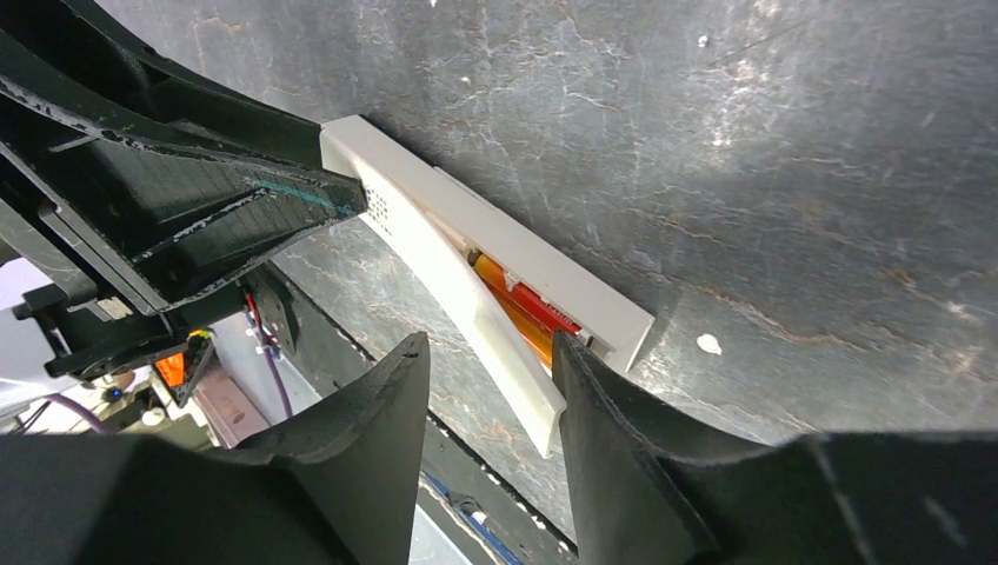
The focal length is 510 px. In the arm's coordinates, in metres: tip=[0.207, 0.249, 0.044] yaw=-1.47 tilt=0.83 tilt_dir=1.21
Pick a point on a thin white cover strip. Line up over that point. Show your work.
Thin white cover strip: pixel (494, 341)
Where the gripper would land: (491, 342)
Gap right in the image ≈ 0.002 m
Gap up in the image ≈ 0.001 m
Image right, in the arm's axes = (cos(yaw), sin(yaw)) = (cos(-1.47), sin(-1.47)) = (0.101, -0.995)
Image up, in the arm's axes = (-sin(yaw), cos(yaw)) = (0.995, 0.101)
Move = gap right * image right + gap up * image up = 0.002 * (0.101, -0.995) + 0.001 * (0.995, 0.101) = (0.001, -0.002) m
Goal = tip + move = (0.207, 0.249) + (0.001, -0.002) = (0.208, 0.247) m
Length of the move = sqrt(0.001^2 + (-0.002)^2) = 0.002 m
Lined up to begin with (within 0.02 m)? 0.002 < 0.02, so yes
